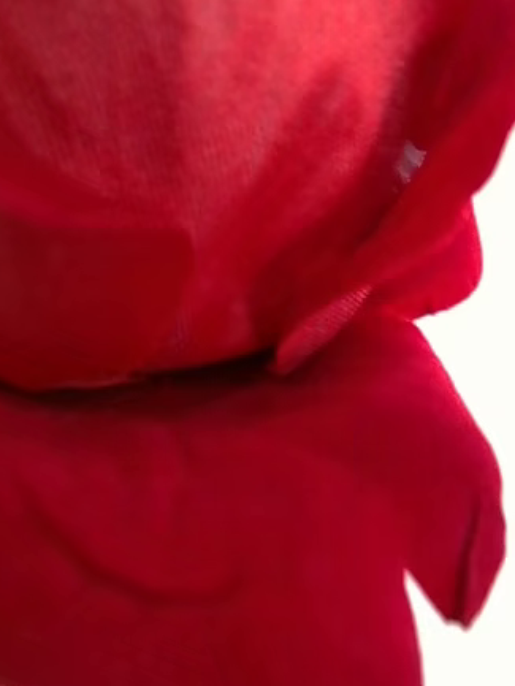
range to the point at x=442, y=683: 0.19 m.
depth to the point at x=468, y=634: 0.19 m.
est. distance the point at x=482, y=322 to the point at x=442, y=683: 0.12 m.
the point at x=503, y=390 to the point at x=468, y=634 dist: 0.08 m.
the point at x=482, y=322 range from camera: 0.16 m.
